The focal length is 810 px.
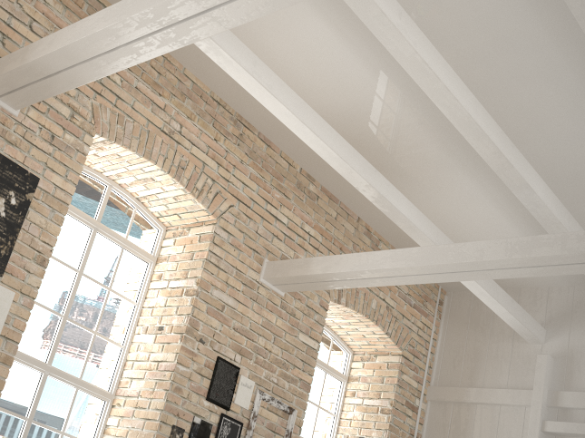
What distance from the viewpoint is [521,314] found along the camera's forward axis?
28.4ft

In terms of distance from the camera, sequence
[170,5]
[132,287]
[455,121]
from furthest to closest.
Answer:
[132,287], [455,121], [170,5]

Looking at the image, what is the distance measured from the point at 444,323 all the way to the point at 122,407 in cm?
459

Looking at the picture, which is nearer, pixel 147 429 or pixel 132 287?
pixel 147 429

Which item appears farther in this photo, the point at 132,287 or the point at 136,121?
the point at 132,287

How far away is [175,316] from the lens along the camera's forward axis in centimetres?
677

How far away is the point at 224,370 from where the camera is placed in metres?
6.88

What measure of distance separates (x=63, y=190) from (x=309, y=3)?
224cm

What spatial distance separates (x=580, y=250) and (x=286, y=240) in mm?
2878

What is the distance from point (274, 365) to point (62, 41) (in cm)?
379

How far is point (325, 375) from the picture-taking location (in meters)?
9.15

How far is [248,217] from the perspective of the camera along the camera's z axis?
739 cm

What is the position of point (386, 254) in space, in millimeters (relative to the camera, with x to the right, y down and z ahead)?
(754, 290, 6670)

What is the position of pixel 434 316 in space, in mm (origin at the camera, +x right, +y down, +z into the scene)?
(1669, 1154, 9776)

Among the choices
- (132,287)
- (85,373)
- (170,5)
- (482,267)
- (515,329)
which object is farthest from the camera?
(515,329)

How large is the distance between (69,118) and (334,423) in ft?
16.3

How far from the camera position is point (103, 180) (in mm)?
6937

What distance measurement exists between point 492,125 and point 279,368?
9.88ft

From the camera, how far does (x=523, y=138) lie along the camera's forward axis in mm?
6891

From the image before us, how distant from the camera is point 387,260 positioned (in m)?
6.63

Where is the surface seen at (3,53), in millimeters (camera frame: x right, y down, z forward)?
(-2021, -1165, 5532)

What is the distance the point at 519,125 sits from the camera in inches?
266

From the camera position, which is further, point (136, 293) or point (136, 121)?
point (136, 293)
